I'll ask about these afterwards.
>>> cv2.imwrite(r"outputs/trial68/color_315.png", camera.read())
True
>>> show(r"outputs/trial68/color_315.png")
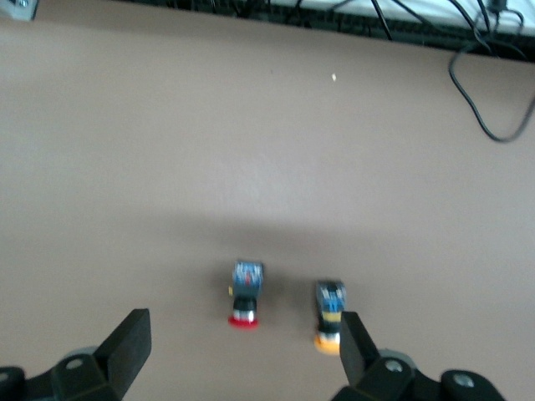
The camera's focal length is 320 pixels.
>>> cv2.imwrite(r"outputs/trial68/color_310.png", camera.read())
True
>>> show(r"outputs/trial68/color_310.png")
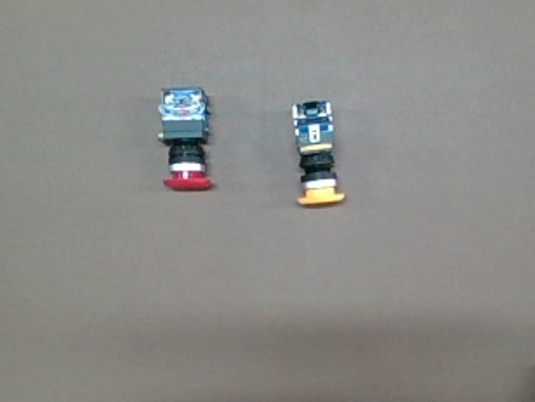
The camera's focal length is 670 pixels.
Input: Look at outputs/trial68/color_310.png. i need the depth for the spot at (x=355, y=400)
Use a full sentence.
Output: In camera coordinates, the spot at (x=355, y=400) has a depth of 57.1 cm.
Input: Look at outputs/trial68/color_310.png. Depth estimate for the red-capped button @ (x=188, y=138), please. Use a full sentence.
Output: Measured from the camera, the red-capped button @ (x=188, y=138) is 55.0 cm away.
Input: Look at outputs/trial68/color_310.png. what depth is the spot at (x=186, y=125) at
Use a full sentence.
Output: Looking through the camera, the spot at (x=186, y=125) is about 54.9 cm away.
